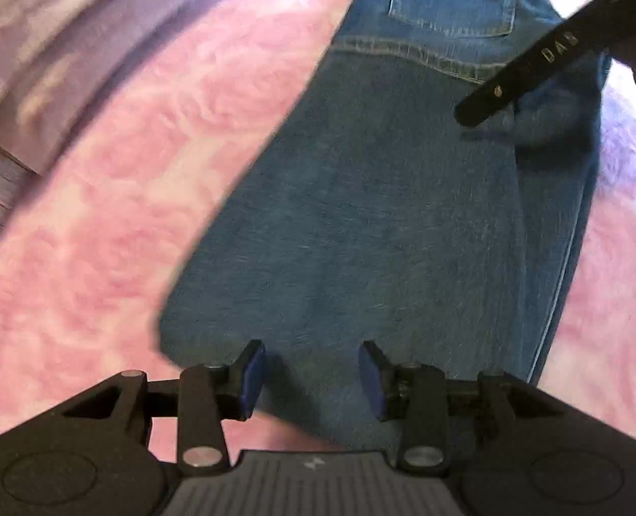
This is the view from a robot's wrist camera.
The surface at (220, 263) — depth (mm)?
About 233 millimetres
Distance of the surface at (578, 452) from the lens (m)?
About 0.053 metres
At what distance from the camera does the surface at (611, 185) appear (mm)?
About 213 millimetres
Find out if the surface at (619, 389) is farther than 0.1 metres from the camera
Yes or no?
Yes
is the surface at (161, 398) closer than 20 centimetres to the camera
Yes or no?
Yes
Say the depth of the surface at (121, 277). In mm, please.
About 268 millimetres
